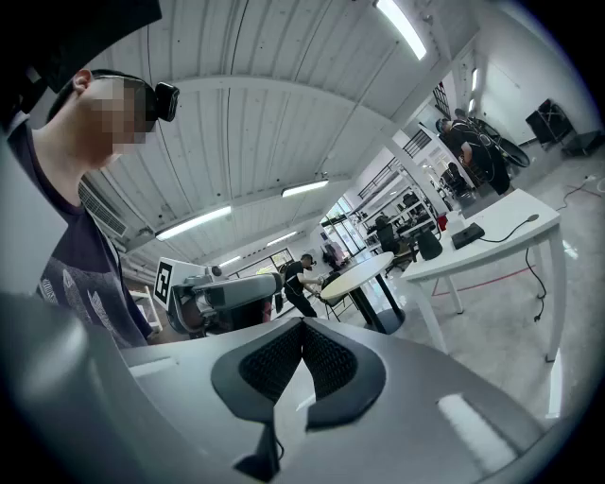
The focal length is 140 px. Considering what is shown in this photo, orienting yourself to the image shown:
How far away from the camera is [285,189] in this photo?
2497mm

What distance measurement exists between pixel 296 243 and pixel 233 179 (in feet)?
12.03

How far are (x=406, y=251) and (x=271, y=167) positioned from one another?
3359mm

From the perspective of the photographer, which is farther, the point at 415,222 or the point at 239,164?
the point at 415,222

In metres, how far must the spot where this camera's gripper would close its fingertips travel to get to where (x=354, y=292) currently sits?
1.60

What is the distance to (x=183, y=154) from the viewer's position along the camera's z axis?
3.992ft

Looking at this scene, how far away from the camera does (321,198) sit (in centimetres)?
445.9

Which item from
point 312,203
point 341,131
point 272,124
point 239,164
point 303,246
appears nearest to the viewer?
point 272,124

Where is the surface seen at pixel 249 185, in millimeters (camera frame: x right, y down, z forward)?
(-969, -1052, 2355)

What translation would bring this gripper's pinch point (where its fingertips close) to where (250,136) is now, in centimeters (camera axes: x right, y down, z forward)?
(-67.1, -145.5, 142.4)

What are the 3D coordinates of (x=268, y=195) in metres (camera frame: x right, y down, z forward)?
(-0.675, -0.971, 2.681)

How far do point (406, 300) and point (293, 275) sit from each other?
1725 millimetres

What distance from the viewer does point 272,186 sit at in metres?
2.73

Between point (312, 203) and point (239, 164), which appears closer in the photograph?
point (239, 164)

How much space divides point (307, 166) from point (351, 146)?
1.13 metres

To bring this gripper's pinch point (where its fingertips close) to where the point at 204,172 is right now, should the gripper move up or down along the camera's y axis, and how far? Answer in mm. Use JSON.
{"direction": "up", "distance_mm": 1048}

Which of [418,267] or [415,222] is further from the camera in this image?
[415,222]

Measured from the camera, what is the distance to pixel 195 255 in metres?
3.33

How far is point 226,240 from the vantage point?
3.63 meters

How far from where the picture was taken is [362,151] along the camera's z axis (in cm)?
304.7

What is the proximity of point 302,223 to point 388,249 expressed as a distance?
289.8 cm

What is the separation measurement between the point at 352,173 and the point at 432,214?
93.83 inches

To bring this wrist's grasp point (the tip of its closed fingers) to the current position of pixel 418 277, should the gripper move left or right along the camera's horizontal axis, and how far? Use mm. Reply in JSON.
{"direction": "right", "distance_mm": 599}

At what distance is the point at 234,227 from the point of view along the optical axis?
10.827 feet

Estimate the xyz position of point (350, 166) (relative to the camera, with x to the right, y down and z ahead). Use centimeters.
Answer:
(126.8, -209.6, 346.7)

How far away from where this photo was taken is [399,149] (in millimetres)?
2541

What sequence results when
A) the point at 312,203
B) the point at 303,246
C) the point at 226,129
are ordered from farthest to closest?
the point at 303,246
the point at 312,203
the point at 226,129
